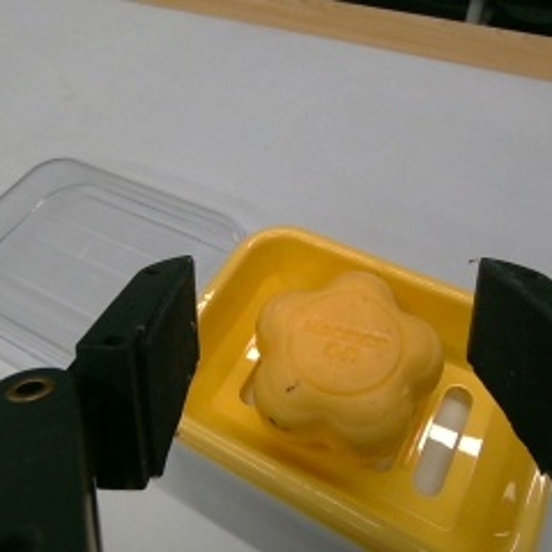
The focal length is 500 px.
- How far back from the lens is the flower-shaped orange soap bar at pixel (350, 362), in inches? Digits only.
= 6.1
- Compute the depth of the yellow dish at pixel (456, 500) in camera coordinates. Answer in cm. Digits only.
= 16.6
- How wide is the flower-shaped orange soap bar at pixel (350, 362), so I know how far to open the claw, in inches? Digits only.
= 2.4
